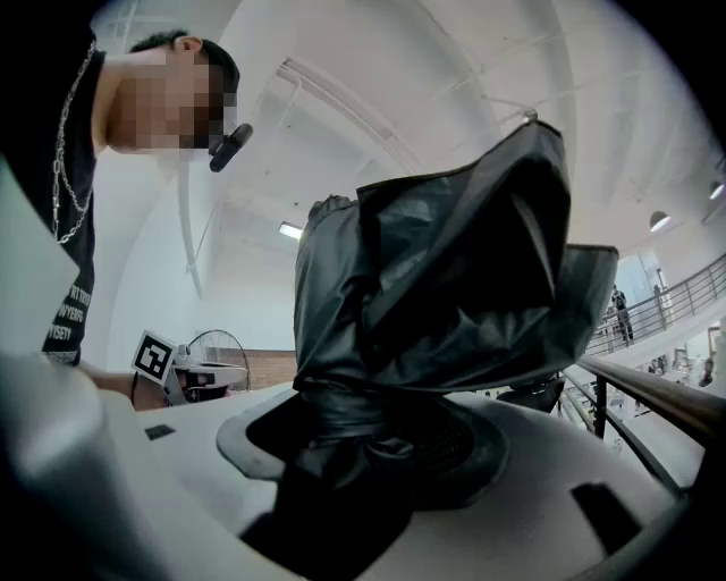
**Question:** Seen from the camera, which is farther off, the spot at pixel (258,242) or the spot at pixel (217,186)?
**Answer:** the spot at pixel (258,242)

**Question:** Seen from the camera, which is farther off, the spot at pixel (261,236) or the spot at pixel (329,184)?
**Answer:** the spot at pixel (261,236)

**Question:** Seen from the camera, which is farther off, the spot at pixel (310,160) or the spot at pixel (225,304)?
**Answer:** the spot at pixel (225,304)

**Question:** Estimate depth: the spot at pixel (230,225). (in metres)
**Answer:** 1.94 metres

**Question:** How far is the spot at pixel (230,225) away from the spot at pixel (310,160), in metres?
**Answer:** 1.39 metres

